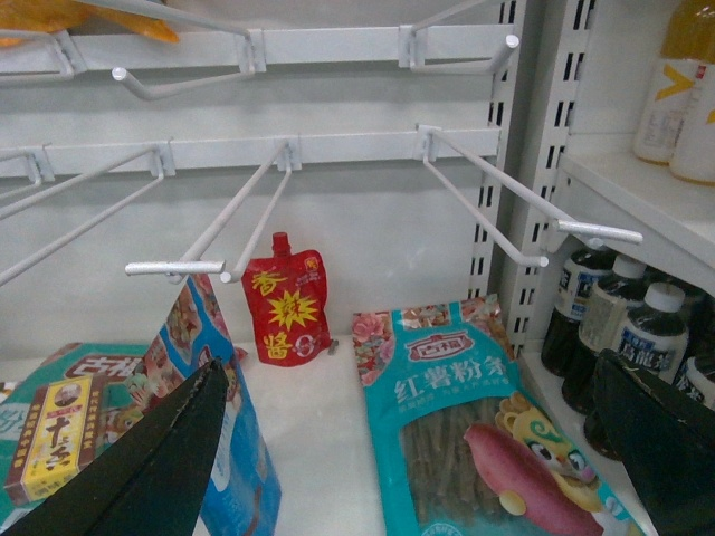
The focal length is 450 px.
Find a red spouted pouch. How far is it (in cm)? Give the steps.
Pixel: (284, 285)
Edges: (249, 307), (327, 289)
Apparent size = √((327 − 249)² + (307 − 289)²) = 80 px
Real size ≈ 9.3 cm
Depth = focal length × real size ÷ apparent size = 450 × 9.3 ÷ 80 = 52.3 cm
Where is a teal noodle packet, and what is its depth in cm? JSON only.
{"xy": [475, 462], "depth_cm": 39.0}
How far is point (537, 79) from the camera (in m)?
0.50
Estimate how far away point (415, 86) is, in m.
0.46
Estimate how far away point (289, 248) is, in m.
0.50
